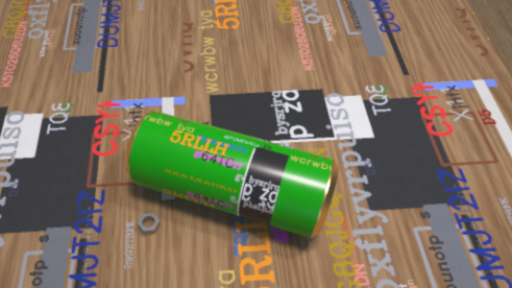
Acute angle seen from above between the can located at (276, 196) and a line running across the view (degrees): 16
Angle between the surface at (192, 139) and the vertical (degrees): 89
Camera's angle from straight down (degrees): 37
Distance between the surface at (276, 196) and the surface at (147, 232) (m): 0.093
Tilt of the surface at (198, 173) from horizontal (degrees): 46
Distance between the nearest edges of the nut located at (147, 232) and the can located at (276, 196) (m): 0.015
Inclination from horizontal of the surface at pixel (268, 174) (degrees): 21
